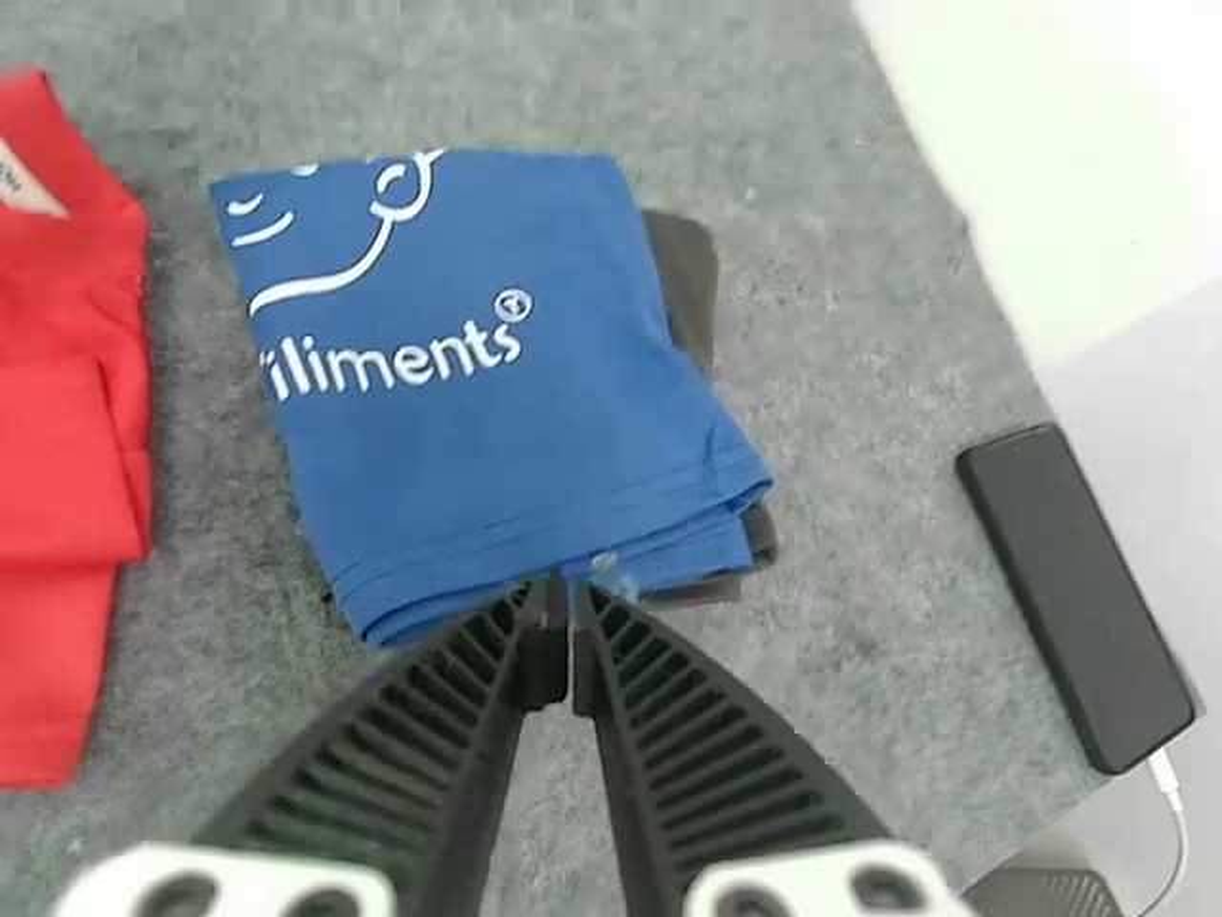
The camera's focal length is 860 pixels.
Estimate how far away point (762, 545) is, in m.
0.307
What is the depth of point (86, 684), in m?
0.228
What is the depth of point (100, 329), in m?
0.247
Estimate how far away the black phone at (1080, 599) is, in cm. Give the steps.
Actual span ≈ 16.4 cm
Opposite edges: (1006, 435), (1150, 751)
Apparent span = √((1150 - 1006)² + (751 - 435)²) = 347 px
Depth = focal length · actual span / apparent span = 860 · 16.4 / 347 = 40.6 cm
